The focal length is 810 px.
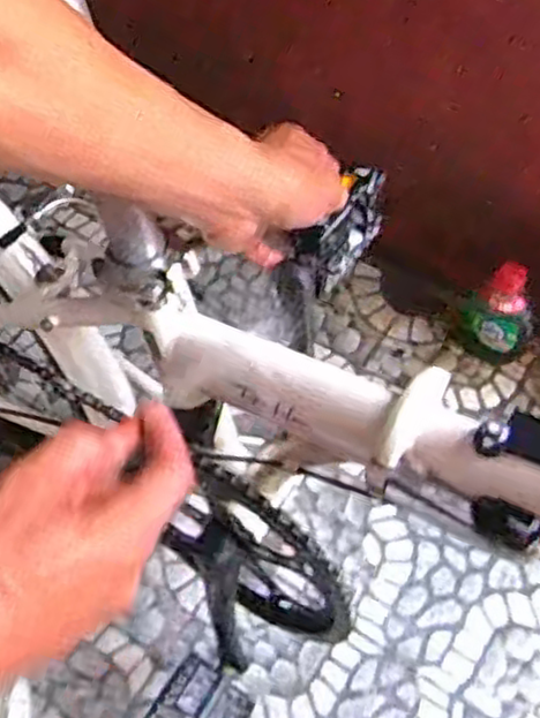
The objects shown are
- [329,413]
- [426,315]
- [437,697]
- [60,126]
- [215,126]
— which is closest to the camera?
[60,126]

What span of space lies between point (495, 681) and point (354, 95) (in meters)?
0.630

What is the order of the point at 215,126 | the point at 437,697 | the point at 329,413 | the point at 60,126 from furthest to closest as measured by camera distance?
the point at 437,697
the point at 329,413
the point at 215,126
the point at 60,126

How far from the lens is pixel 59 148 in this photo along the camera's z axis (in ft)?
1.115

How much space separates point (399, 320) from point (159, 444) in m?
0.672

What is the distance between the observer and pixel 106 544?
34.5 cm

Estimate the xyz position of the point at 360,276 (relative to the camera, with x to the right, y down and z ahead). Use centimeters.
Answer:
(11.4, -10.6, 103.1)

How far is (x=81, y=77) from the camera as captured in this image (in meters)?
0.335

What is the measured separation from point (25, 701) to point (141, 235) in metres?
0.586

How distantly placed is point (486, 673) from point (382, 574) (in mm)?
132

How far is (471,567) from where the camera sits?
86.4 centimetres

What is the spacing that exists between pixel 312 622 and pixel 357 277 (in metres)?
0.493

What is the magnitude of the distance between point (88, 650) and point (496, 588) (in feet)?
1.394

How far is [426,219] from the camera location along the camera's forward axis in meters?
0.979

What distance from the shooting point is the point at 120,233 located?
46.7 cm

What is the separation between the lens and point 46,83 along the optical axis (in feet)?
1.056

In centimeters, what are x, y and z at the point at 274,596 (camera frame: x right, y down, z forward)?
(0.3, 18.9, 66.6)

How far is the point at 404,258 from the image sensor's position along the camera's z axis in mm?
1007

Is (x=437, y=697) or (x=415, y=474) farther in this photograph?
(x=437, y=697)

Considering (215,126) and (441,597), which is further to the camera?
(441,597)

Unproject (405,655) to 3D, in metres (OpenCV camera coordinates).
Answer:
(0.133, 0.291, 0.834)

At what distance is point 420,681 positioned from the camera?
2.692ft
